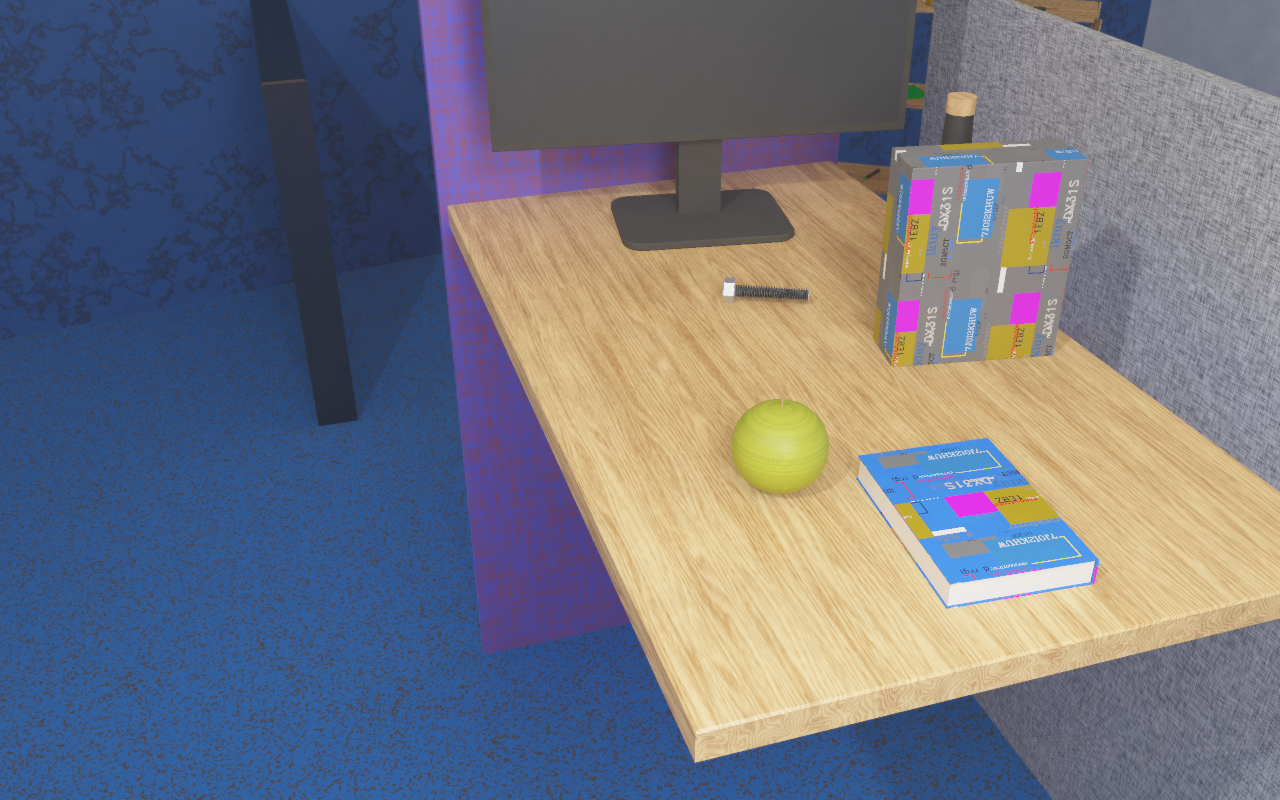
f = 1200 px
what is distance of the bolt at (760, 292) to the camera
a) 71 centimeters
b) 134 centimeters
-> b
distance camera the monitor at (693, 92)
a) 76 centimeters
b) 147 centimeters
c) 20 centimeters
d) 39 centimeters
-> b
Tell me the distance between the camera and the spot at (807, 485).
a) 70 centimeters
b) 48 centimeters
c) 34 centimeters
d) 101 centimeters
-> d
The bolt at (760, 292) from the box at (976, 250), distance?
a) 26 centimeters
b) 40 centimeters
-> a
What distance is the box at (976, 250) from the camera at?
a) 77 centimeters
b) 117 centimeters
-> b
What distance is the book at (974, 523) from the camera at?
a) 60 centimeters
b) 95 centimeters
c) 150 centimeters
d) 38 centimeters
-> b
Find the distance between the spot at (941, 262) and the camera.
a) 82 centimeters
b) 117 centimeters
-> b
distance from camera to the spot at (620, 227)?
a) 97 centimeters
b) 152 centimeters
-> b
